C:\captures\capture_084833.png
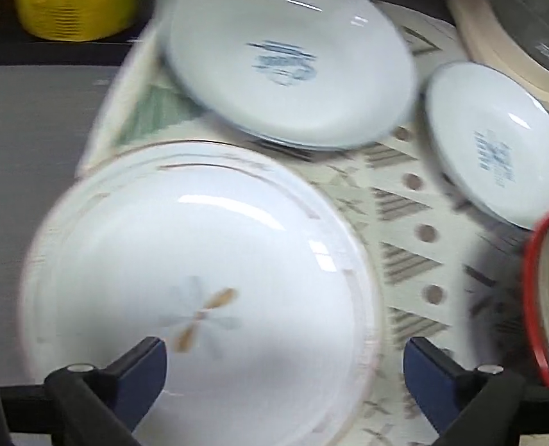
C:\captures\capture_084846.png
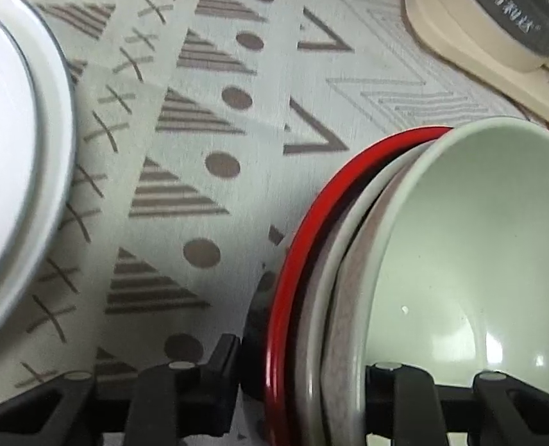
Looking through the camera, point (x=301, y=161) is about 26.1 centimeters away.
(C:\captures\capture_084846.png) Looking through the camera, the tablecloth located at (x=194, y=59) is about 25.7 centimeters away.
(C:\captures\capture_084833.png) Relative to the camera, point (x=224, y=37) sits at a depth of 36.5 centimeters.
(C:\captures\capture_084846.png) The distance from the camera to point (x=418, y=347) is 18.5 centimeters.
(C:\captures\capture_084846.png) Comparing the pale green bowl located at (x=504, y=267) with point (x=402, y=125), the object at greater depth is point (x=402, y=125).
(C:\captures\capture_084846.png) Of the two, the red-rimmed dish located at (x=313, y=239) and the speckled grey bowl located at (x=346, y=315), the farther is the red-rimmed dish.
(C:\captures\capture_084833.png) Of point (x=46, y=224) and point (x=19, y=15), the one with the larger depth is point (x=19, y=15).
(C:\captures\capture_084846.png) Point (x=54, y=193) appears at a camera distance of 16.3 centimeters.
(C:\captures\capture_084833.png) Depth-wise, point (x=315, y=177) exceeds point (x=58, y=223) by 9.2 centimeters.
